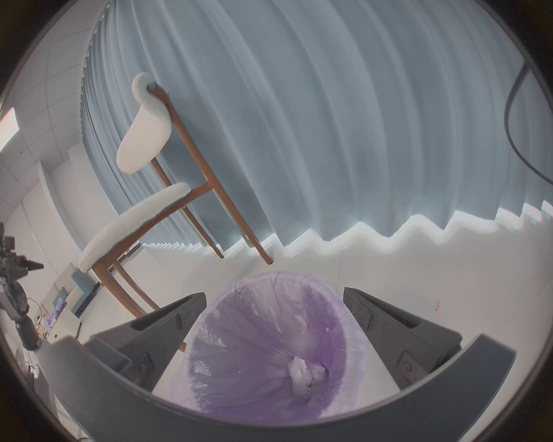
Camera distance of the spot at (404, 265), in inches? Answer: Close to 13.5 inches.
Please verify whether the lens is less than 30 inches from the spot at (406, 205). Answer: Yes
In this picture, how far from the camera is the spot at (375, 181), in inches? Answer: 14.0 inches or so.
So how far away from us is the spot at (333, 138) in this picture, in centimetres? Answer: Somewhere near 37.7 centimetres.
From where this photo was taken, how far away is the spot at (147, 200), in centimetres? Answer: 25.3 centimetres.
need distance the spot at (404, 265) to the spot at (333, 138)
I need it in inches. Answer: Somewhere around 16.8 inches.
